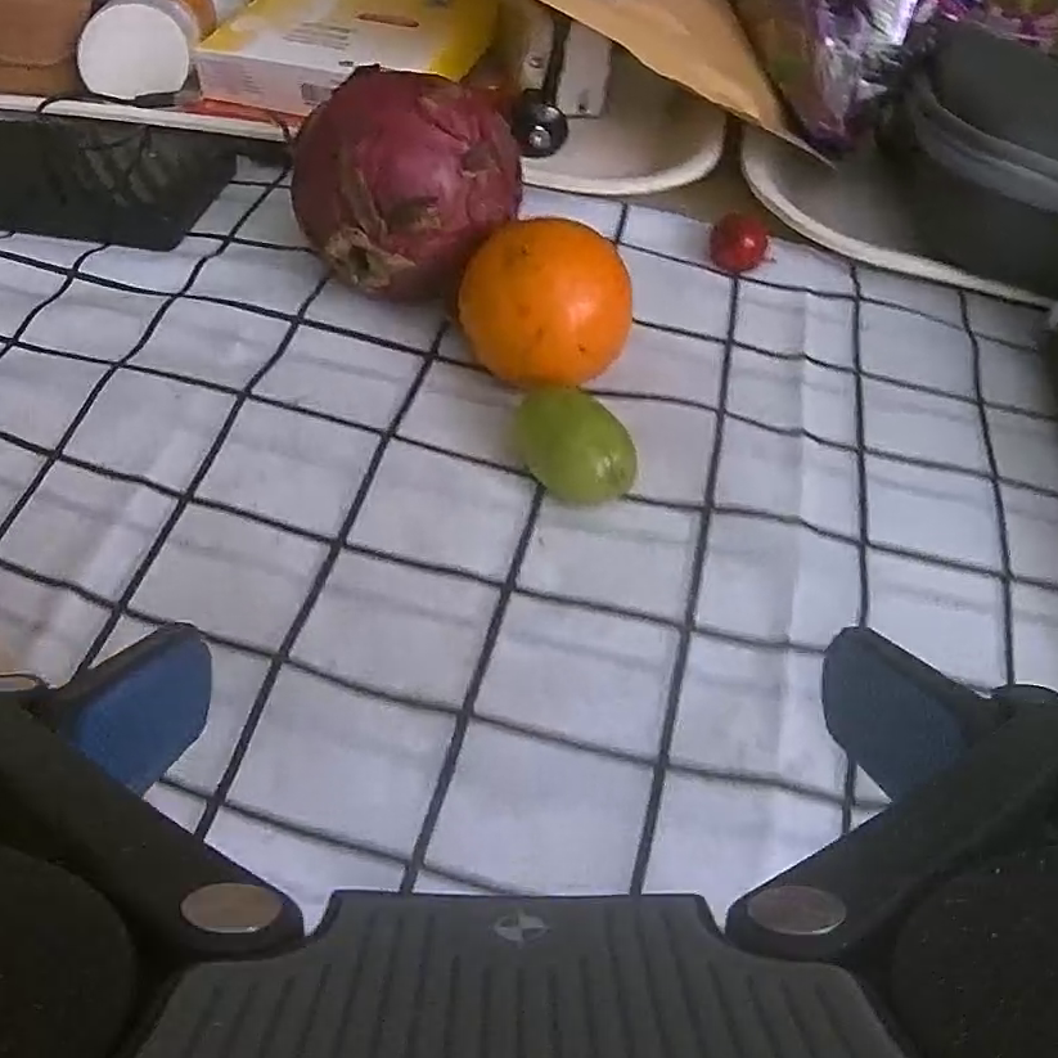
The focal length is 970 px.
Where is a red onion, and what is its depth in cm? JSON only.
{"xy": [405, 198], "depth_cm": 28.3}
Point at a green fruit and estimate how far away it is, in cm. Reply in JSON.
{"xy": [576, 446], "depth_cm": 25.9}
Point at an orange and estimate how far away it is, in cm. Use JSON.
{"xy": [546, 301], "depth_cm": 27.1}
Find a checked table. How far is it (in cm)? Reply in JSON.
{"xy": [300, 536], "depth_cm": 25.3}
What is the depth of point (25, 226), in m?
0.344
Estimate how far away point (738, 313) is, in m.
0.337
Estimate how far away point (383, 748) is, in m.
0.210
